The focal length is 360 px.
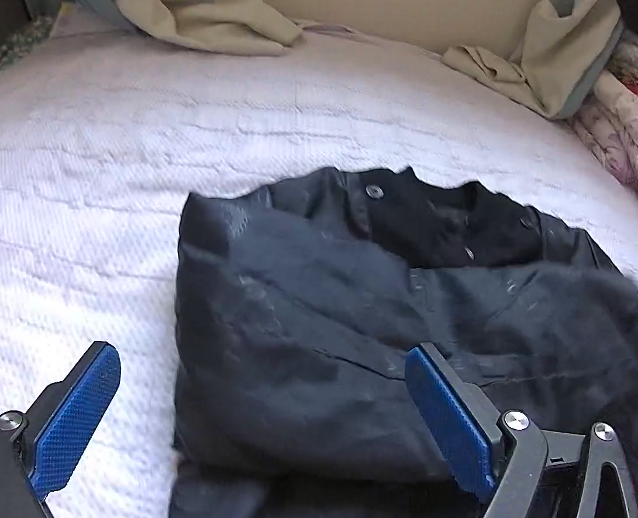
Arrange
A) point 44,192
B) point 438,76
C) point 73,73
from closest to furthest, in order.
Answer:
point 44,192 → point 73,73 → point 438,76

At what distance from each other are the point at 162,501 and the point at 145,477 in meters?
0.019

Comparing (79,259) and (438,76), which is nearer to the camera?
(79,259)

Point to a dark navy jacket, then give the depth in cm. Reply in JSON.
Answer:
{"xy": [359, 332], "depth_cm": 22.4}

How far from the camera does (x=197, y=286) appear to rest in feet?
0.665

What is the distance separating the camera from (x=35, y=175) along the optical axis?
30.8 centimetres

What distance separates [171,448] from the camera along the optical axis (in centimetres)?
19.1

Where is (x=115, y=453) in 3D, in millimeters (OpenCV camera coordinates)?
(-122, 125, 177)

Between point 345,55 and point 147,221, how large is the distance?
523mm

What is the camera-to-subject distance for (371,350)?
0.219 metres

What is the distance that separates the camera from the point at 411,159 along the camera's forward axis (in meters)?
0.432

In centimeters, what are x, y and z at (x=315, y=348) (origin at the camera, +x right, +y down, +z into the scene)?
(-0.1, 5.0, 20.2)

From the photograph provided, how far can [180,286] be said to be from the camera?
0.676ft

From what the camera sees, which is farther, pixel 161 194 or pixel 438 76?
pixel 438 76

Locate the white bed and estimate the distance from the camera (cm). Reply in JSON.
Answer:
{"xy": [37, 210], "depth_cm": 28.1}

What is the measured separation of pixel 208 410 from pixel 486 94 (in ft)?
2.532

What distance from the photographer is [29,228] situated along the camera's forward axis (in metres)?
0.267

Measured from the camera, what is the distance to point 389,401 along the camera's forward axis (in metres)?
0.197

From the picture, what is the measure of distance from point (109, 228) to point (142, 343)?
4.87 inches
